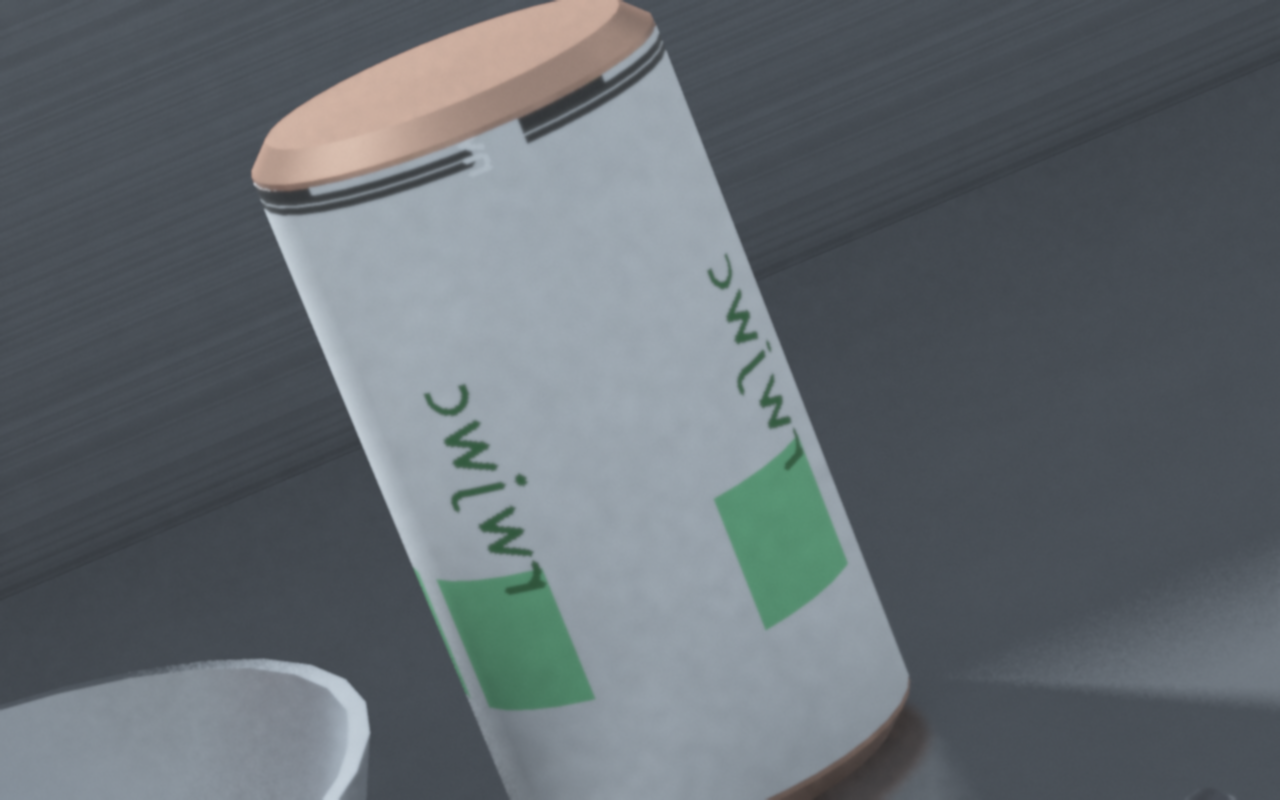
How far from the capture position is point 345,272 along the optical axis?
69.5 cm

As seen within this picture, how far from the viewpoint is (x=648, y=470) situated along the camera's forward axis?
0.696m

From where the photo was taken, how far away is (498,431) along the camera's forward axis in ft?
2.277

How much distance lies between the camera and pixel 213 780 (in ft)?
2.421

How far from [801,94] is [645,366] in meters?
0.354

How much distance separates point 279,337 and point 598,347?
348 mm

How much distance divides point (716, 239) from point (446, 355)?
46mm

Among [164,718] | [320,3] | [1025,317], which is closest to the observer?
[164,718]

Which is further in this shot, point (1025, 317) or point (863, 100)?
point (863, 100)

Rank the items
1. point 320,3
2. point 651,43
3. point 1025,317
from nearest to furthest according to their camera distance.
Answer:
point 651,43 < point 1025,317 < point 320,3

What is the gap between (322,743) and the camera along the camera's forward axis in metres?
0.709

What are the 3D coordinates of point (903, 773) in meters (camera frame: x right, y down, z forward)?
(0.040, 0.057, 0.713)

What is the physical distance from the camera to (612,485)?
69.5 centimetres

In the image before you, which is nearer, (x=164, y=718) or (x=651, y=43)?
(x=651, y=43)

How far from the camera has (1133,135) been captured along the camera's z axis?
40.39 inches

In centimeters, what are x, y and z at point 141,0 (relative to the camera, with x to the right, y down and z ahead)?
(-10.8, -8.7, 101.1)

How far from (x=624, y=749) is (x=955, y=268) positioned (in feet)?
0.949

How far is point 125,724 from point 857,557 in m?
0.123

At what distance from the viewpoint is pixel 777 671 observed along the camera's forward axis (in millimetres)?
708

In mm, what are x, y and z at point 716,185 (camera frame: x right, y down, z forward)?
(12, -33, 715)

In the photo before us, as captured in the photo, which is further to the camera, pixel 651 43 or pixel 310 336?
pixel 310 336

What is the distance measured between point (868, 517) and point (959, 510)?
0.022 m

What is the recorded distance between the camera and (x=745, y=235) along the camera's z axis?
1.045m
